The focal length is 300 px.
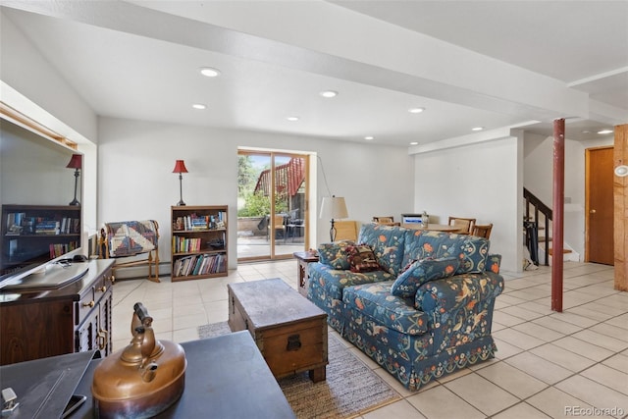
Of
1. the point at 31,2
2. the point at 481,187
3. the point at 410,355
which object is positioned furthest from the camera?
the point at 481,187

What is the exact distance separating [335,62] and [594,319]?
3686 millimetres

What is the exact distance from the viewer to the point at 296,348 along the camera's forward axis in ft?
6.42

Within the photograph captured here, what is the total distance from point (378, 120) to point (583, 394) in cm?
371

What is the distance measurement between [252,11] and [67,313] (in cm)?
180

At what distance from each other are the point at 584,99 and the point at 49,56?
525cm

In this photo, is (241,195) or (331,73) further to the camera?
(241,195)

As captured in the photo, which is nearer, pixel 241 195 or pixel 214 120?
pixel 214 120

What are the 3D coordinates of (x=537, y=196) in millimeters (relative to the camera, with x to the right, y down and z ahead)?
(4535, -259, 6117)

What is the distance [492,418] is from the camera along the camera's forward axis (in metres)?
1.72

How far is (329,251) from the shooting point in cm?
323

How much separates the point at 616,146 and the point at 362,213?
4.02m

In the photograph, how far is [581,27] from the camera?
6.94 ft

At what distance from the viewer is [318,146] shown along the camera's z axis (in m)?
6.00

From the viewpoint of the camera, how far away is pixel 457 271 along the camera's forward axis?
7.11ft

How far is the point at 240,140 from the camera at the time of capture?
17.4ft

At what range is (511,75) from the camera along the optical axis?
8.81 ft

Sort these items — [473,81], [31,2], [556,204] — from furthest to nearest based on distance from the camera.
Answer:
[556,204] > [473,81] > [31,2]

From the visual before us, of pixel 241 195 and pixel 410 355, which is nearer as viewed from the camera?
pixel 410 355

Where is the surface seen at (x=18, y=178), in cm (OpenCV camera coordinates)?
(-136, -14, 138)

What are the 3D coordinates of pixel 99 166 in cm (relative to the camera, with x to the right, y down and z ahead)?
(-314, -63, 441)

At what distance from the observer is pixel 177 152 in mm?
4859

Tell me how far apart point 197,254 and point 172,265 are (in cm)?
39
